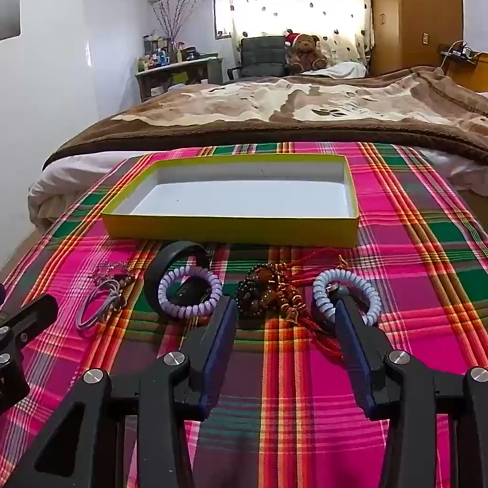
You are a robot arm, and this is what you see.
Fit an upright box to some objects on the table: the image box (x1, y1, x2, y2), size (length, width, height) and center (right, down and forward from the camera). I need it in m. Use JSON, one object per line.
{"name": "brown beaded bracelet", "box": [236, 263, 306, 322], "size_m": [0.049, 0.039, 0.018], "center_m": [0.020, 0.037, 0.206]}

